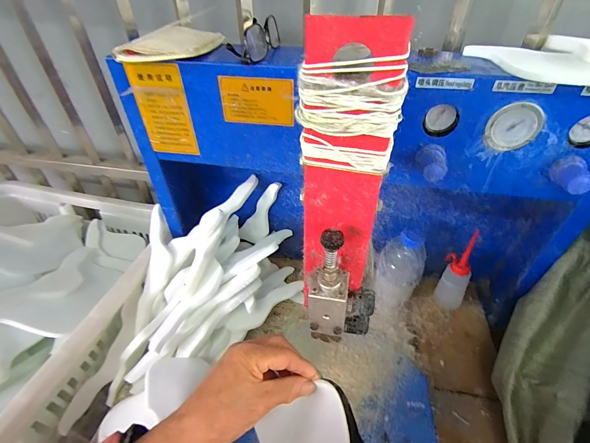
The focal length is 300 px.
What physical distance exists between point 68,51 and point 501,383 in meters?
0.98

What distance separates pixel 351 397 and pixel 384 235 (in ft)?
1.01

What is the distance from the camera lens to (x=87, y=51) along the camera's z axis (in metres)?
0.54

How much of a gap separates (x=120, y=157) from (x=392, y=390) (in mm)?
747

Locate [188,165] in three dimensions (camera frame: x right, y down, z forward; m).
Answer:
(-0.238, -0.125, 0.670)

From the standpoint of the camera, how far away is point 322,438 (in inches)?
11.35

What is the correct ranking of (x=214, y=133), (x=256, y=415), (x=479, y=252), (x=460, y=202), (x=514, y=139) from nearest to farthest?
(x=256, y=415), (x=514, y=139), (x=214, y=133), (x=460, y=202), (x=479, y=252)

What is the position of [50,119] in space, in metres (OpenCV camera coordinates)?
(-0.577, -0.241, 0.709)

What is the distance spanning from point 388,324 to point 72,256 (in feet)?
2.16

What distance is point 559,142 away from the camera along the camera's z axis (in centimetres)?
35.7

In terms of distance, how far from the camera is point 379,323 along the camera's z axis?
59.6 centimetres

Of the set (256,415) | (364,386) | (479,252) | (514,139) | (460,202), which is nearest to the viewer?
(256,415)

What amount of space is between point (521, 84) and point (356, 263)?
27.1 cm

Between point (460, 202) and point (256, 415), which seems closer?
point (256, 415)

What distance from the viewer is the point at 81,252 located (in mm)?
648

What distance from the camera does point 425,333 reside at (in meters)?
0.58

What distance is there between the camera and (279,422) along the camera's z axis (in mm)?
316

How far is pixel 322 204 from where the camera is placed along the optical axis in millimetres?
243

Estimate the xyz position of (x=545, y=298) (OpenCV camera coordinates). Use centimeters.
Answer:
(37.0, 11.3, 44.3)

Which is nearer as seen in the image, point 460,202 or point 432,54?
point 432,54

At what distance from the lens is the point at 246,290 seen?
52.6 cm

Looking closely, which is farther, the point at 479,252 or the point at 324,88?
the point at 479,252

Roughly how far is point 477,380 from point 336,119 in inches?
21.24
